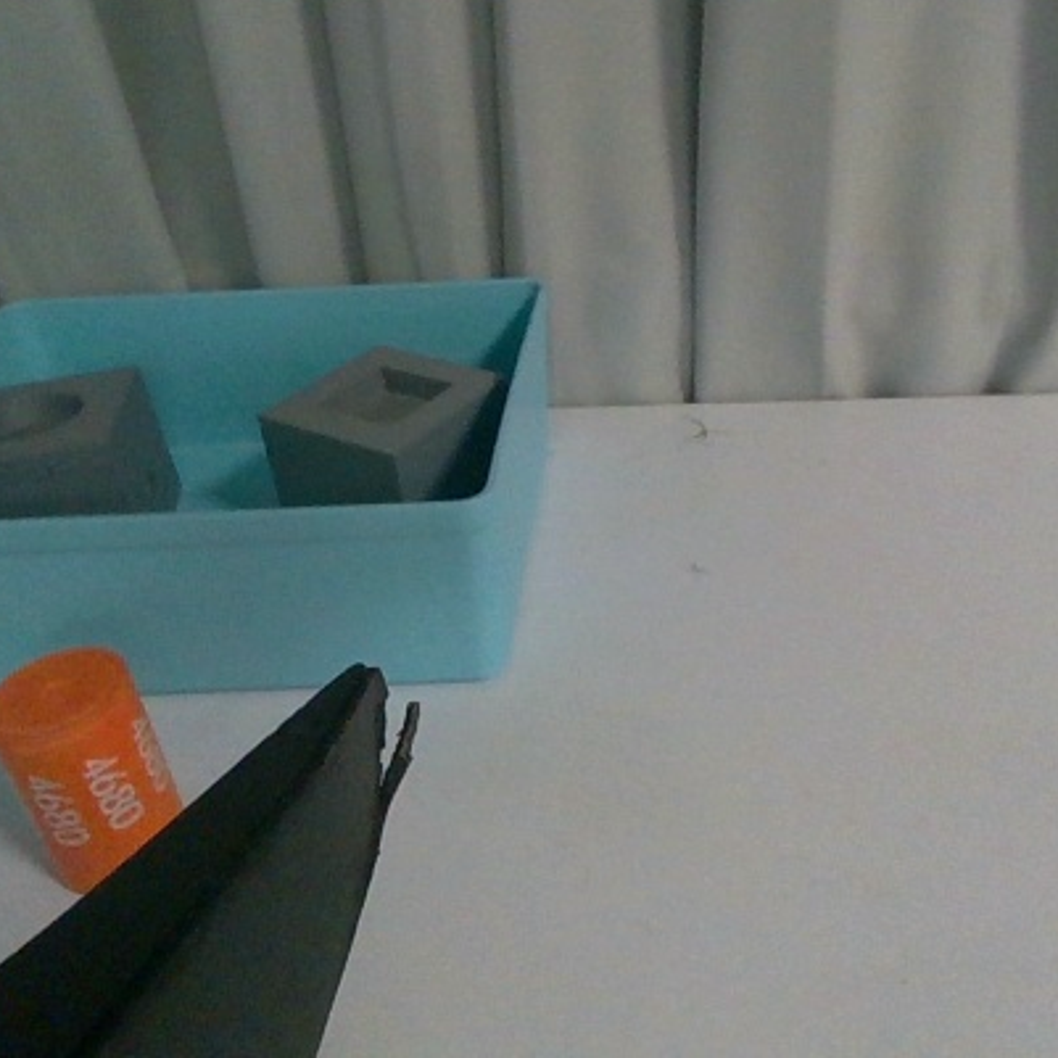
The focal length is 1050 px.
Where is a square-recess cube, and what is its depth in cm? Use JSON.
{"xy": [375, 436], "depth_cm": 49.8}
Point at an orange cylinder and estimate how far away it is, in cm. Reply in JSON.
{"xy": [69, 729], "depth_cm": 34.8}
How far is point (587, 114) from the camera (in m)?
0.590
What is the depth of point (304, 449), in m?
0.514
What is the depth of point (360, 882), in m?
0.093
